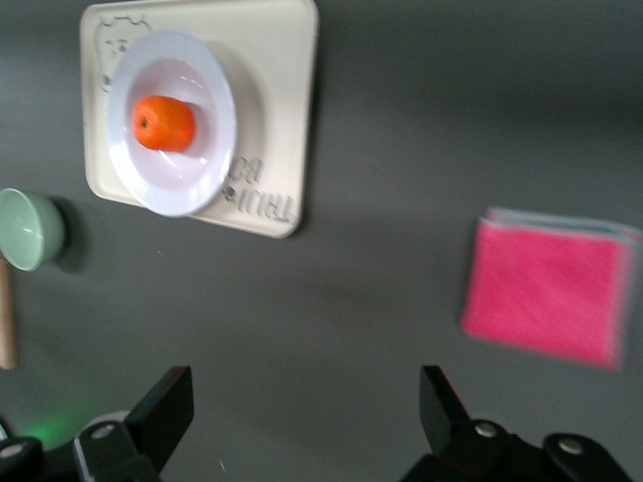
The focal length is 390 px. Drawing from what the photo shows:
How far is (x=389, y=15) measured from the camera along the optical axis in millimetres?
373

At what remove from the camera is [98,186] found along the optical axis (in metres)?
0.61

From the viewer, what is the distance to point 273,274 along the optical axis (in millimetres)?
483

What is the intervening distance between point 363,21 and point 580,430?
443 mm

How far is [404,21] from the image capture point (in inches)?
14.48

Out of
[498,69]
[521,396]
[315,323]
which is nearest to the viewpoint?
[498,69]

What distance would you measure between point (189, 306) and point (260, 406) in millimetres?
173

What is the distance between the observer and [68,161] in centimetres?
63.4

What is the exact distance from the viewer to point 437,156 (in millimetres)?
374

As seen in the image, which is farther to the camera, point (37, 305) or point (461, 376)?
point (37, 305)

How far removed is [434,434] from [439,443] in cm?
1.0

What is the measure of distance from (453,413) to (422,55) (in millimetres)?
342

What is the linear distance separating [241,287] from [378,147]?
253mm

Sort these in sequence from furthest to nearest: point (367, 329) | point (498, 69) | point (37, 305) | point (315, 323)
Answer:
point (37, 305) → point (315, 323) → point (367, 329) → point (498, 69)

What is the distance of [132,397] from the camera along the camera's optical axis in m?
0.66

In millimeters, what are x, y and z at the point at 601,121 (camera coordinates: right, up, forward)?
(224, 99, 312)

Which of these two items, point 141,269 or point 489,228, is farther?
point 141,269

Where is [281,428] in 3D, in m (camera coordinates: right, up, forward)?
(-0.058, -0.250, 0.520)

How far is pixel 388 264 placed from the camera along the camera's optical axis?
1.358 ft

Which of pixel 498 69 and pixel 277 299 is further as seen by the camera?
pixel 277 299

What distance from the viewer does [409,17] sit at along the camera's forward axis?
0.36 m

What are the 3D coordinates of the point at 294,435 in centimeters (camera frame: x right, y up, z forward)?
(-4.0, -25.6, 51.2)

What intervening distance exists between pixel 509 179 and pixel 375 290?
17.4cm
